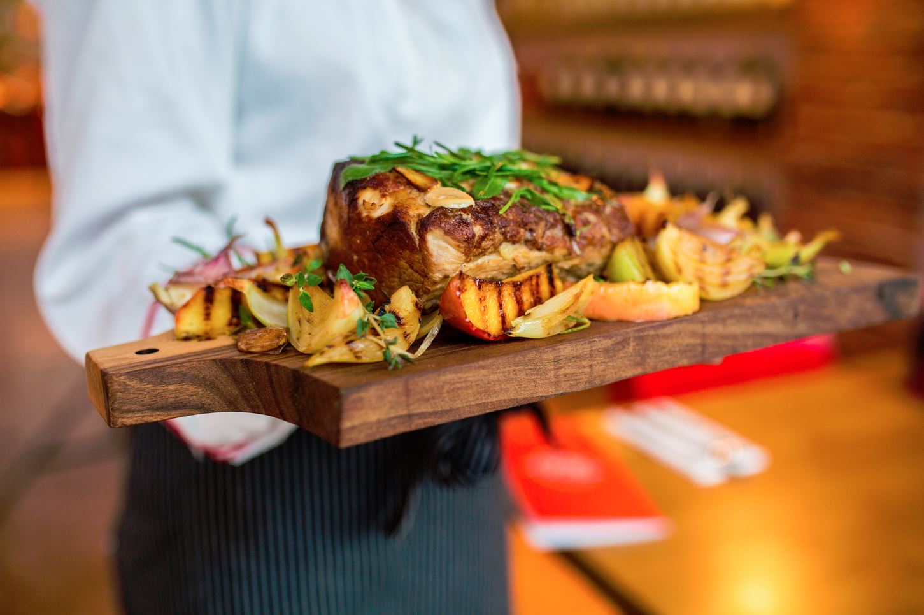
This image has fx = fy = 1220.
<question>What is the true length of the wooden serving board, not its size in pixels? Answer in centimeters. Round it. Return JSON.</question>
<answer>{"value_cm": 47}</answer>
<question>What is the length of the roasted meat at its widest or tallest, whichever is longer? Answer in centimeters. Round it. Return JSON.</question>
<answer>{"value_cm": 19}</answer>
